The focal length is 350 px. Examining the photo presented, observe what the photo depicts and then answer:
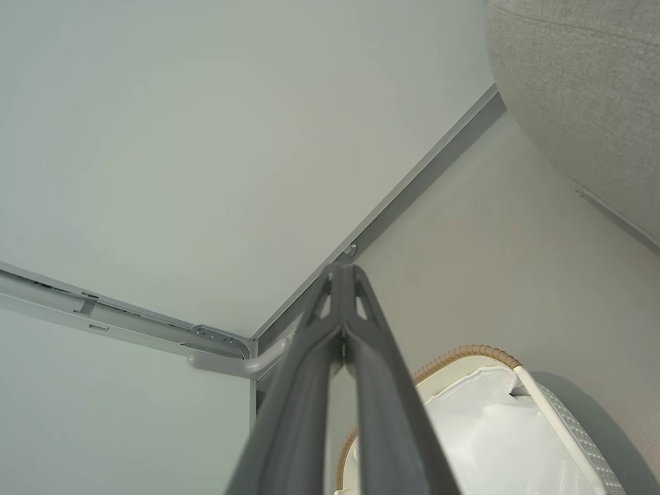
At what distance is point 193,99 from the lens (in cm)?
56.6

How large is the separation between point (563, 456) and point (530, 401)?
5.8 cm

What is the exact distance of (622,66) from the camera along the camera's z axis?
0.630ft

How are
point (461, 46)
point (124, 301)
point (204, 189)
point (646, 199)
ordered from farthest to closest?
1. point (124, 301)
2. point (204, 189)
3. point (461, 46)
4. point (646, 199)

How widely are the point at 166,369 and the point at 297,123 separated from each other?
1.919ft

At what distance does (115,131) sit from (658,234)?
0.724 m

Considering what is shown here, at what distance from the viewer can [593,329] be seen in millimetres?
414

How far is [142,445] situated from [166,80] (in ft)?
2.099

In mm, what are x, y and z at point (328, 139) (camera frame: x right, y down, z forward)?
(-3, -202, 644)

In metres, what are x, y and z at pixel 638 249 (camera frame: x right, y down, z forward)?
(0.377, 0.003, 0.409)

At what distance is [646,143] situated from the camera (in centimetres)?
19.8

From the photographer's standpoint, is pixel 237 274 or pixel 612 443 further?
pixel 237 274

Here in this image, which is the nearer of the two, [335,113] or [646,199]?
[646,199]

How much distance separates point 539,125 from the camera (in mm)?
320

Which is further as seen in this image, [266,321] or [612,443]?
[266,321]

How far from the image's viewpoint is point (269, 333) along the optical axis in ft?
3.372

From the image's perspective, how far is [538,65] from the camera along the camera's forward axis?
263mm

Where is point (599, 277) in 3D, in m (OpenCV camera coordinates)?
(0.345, 0.038, 0.432)

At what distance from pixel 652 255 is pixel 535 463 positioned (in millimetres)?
277

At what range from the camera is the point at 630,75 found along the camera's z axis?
189 mm

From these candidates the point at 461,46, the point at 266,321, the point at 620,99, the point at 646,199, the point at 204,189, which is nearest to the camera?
the point at 620,99

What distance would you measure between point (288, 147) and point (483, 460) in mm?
565

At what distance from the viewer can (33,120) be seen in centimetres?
53.7
